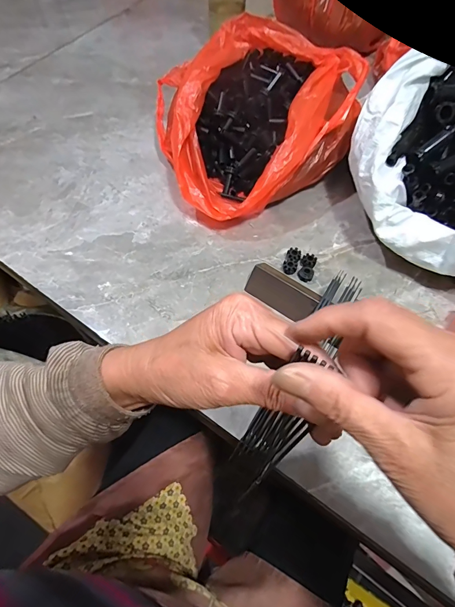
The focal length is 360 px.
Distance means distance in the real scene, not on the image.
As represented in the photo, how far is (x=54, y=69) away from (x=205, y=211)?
1.646 feet

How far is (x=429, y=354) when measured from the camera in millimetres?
146

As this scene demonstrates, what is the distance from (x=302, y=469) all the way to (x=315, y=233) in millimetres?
308

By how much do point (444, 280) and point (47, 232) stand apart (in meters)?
0.55

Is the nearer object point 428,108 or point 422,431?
point 422,431

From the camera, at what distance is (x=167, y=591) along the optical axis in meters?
0.41

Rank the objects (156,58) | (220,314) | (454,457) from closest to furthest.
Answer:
(454,457), (220,314), (156,58)

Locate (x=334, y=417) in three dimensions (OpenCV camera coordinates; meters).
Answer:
(0.050, 0.053, 0.168)

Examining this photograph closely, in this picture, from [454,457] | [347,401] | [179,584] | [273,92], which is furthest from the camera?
[273,92]

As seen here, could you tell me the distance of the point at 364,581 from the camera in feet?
3.18

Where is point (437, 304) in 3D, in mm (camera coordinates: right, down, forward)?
(266, 2, 458)

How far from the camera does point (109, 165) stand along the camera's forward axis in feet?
1.91

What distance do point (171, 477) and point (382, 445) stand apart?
429 millimetres

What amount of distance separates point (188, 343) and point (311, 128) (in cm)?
38.4

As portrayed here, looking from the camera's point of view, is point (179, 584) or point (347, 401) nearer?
point (347, 401)

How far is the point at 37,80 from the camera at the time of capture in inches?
27.47

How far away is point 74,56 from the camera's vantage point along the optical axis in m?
0.74

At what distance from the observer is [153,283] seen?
473 mm

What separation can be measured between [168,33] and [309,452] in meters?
0.89

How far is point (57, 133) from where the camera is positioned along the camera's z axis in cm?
62.8

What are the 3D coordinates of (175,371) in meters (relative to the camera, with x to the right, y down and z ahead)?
(-0.031, 0.040, 0.213)

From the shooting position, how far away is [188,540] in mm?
531

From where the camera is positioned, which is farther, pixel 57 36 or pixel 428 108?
pixel 57 36
